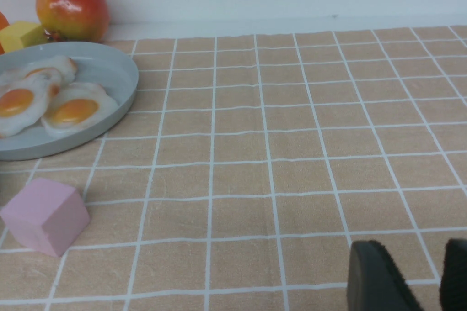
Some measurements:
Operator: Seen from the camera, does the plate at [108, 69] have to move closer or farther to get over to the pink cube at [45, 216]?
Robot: Closer.
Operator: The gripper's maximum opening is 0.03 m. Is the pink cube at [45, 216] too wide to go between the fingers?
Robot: Yes.
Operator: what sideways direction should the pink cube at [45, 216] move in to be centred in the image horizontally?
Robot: Right.
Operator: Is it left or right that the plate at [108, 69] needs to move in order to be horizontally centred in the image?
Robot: Right.
